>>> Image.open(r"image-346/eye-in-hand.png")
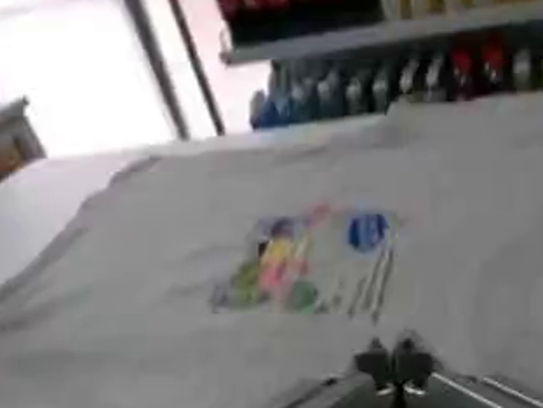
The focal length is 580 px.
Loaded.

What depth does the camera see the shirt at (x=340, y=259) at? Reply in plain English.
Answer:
It's roughly 0.504 m from the lens.
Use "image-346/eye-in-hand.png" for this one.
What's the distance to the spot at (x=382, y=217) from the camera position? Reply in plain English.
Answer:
Estimated at 0.546 m.
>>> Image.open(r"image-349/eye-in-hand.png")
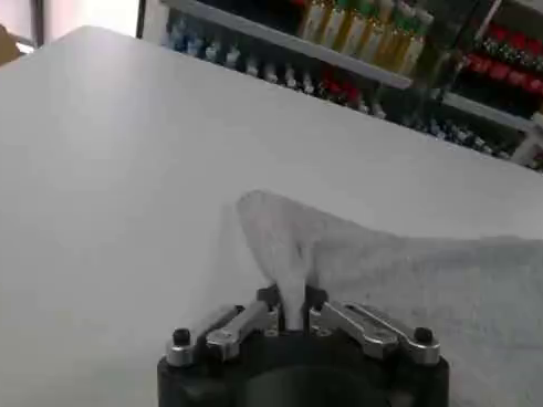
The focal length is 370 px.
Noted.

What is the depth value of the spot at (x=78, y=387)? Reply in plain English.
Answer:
The camera is 0.157 m from the spot at (x=78, y=387).
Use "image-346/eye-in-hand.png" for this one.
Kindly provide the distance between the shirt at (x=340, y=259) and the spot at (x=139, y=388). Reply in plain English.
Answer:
Around 0.190 m, point to point.
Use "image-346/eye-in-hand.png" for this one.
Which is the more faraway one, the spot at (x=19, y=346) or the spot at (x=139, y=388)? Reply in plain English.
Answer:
The spot at (x=19, y=346) is further away.
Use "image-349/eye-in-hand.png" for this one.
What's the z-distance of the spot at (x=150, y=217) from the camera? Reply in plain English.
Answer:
Roughly 0.255 m from the viewpoint.
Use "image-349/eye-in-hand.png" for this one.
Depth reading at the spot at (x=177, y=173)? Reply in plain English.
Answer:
The camera is 0.305 m from the spot at (x=177, y=173).
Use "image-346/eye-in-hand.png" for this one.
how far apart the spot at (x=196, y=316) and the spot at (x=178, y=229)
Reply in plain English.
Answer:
About 0.179 m.
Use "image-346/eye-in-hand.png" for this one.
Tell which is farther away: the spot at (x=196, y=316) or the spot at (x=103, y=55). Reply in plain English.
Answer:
The spot at (x=103, y=55) lies farther out.
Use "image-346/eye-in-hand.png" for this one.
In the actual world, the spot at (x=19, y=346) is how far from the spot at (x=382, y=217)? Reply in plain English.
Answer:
About 0.341 m apart.
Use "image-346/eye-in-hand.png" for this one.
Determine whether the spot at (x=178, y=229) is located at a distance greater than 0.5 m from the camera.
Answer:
Yes
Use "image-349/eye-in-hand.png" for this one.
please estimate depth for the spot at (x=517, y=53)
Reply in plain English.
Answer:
About 1.282 m.
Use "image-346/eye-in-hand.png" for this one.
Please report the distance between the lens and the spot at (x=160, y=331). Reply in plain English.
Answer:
Approximately 0.490 m.
